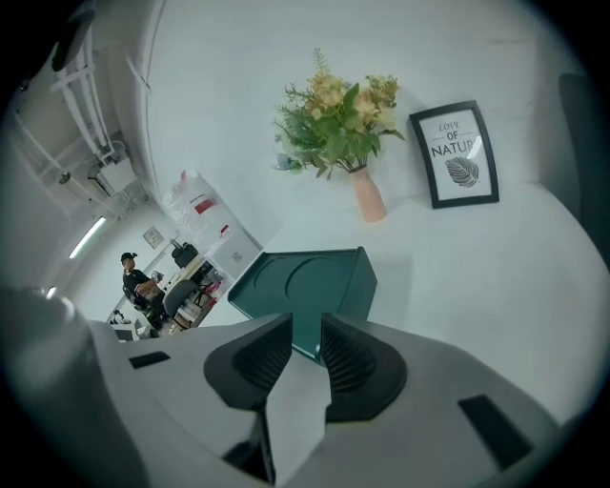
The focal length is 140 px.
Operator: Along the viewing direction, how far away is the surface at (207, 155)? Measure in mm. A rough figure will do.
Robot: 610 mm.
Operator: Give me the difference in range between the surface at (244, 193) and the surface at (313, 156), the first being farther. Measure in mm. A rough figure will do.
Robot: 426 mm.
Operator: how far away is the surface at (224, 151) from the camera in this shot
Measure in mm. A rough figure will do.
Robot: 534 mm.
Operator: The surface at (274, 344) and the surface at (259, 137): which one is nearer to the camera?
Robot: The surface at (274, 344).
Operator: How much distance separates the camera from the surface at (421, 138)? Measure in mm. A rough figure will do.
Robot: 210 mm.
Operator: What distance separates the surface at (421, 138) from the surface at (313, 156)? Measure in mm. A rough figure will do.
Robot: 233 mm.
